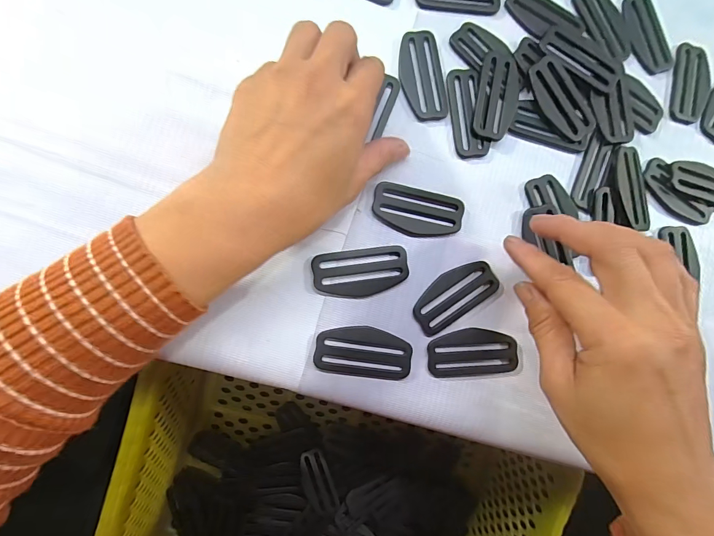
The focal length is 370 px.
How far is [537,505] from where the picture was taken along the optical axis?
32.3 cm

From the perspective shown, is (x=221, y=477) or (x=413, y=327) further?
(x=221, y=477)

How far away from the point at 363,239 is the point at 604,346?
137mm

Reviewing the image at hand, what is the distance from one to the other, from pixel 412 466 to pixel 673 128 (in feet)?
1.203

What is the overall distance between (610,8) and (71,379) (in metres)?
0.397

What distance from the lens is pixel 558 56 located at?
24.8 centimetres

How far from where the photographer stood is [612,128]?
25.3cm

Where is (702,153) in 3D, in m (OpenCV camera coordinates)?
(0.255, -0.084, 0.269)

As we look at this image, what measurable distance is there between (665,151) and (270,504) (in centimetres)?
44.6

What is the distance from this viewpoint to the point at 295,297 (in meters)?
0.222

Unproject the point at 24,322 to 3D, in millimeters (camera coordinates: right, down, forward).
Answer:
(-129, 21, 142)

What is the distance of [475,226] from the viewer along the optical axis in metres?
0.241

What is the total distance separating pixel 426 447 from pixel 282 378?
23.0cm

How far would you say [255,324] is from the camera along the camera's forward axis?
21.8 cm

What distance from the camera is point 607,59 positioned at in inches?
9.98

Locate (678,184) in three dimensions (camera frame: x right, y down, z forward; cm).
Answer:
(22.8, -5.9, 25.9)

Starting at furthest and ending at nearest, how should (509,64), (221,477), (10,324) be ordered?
(221,477) > (509,64) > (10,324)

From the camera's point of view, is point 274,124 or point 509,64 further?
point 509,64

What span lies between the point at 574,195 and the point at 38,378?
308 millimetres

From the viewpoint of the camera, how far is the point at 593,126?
0.251 m

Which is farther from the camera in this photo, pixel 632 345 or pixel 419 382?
pixel 419 382

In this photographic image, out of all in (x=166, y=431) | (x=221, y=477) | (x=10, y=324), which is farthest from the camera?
(x=221, y=477)

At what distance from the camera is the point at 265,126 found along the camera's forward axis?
0.162 metres
